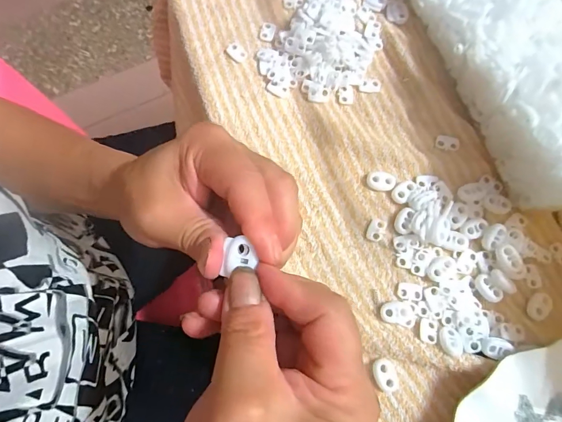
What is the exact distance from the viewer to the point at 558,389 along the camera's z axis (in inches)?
10.18

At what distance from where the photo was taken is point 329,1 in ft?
1.086

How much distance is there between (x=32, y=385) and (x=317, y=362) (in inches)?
5.30

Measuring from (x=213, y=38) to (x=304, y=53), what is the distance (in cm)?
8.4

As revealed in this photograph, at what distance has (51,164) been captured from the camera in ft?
0.806

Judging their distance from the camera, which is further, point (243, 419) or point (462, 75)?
point (462, 75)

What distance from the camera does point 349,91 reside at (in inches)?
12.63

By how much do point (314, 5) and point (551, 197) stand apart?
244 mm

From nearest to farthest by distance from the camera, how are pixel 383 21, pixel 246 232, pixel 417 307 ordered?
pixel 246 232 → pixel 417 307 → pixel 383 21

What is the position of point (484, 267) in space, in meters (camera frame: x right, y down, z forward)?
(0.156, 0.043, 0.283)

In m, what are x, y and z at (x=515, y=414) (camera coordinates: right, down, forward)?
(0.164, 0.142, 0.257)

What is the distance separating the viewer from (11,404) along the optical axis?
16.1cm

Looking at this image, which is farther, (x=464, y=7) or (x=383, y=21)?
(x=383, y=21)

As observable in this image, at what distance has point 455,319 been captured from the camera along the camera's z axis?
0.899 feet

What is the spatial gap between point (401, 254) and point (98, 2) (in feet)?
3.326

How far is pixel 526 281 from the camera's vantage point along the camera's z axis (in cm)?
28.6

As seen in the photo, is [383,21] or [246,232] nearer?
[246,232]

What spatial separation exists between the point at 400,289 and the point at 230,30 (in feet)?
0.879

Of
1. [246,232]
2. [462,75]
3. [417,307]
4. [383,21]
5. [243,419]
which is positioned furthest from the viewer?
[383,21]

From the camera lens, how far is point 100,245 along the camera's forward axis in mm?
334

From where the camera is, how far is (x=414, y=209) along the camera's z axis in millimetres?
291

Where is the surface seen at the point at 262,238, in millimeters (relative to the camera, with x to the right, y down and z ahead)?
(-8, 12, 163)

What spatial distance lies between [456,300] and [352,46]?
0.746 feet
